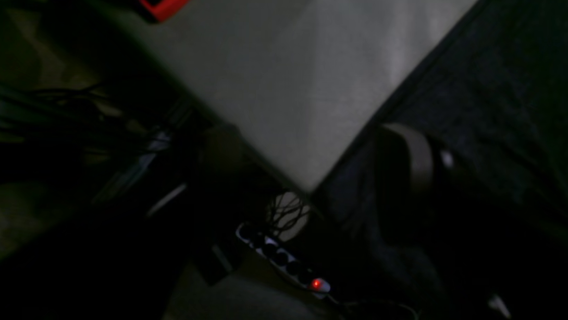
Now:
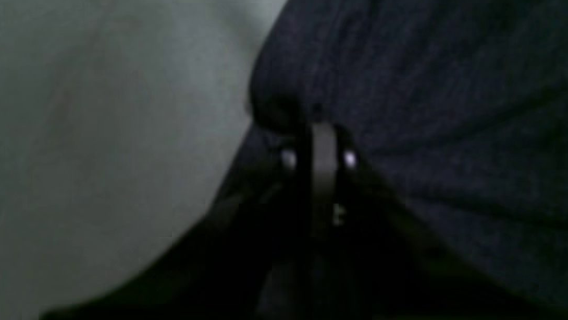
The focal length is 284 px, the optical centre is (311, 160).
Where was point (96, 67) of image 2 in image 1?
out of view
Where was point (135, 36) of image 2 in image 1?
out of view
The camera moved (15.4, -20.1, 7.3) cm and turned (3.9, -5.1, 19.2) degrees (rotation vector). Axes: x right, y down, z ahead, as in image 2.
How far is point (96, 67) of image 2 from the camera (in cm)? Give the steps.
Same point in image 1: out of view, so can't triangulate
Depth ~ 13.8 cm
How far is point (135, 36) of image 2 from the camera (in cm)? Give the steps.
Same point in image 1: out of view, so can't triangulate
Depth ~ 14.0 cm
